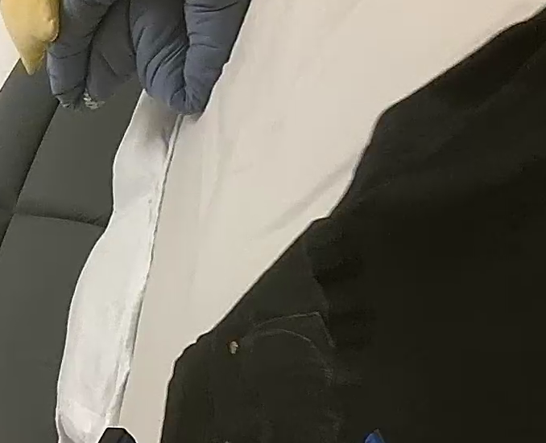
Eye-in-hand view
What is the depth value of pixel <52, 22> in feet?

The depth is 3 ft.

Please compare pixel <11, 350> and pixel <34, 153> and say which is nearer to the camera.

Pretty sure it's pixel <11, 350>.

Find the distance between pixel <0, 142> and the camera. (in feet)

Its depth is about 5 ft.

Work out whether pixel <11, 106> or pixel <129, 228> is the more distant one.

Pixel <11, 106>, it's more distant.

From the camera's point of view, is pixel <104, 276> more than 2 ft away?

Yes.

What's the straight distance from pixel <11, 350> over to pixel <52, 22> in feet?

They're about 3 ft apart.

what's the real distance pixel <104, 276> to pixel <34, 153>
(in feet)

The distance is about 2 ft.

